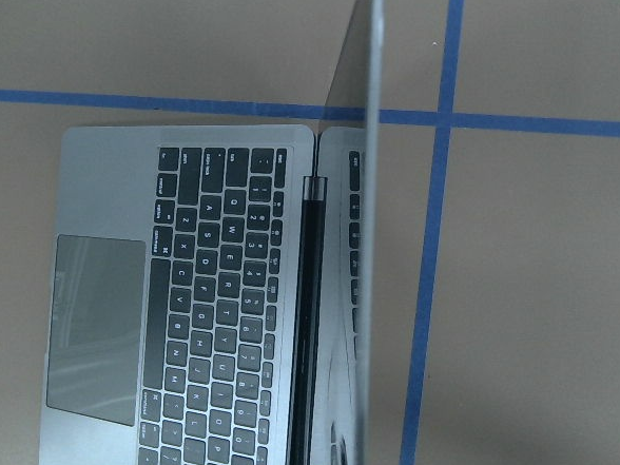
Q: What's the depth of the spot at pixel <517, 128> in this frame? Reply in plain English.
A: I'd say 0.326 metres.
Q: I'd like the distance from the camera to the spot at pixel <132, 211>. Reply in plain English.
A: About 0.372 metres.
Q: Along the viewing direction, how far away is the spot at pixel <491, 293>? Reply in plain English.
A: It's about 0.325 metres away.
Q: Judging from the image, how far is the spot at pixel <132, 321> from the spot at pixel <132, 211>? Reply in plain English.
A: Straight line: 0.083 metres.
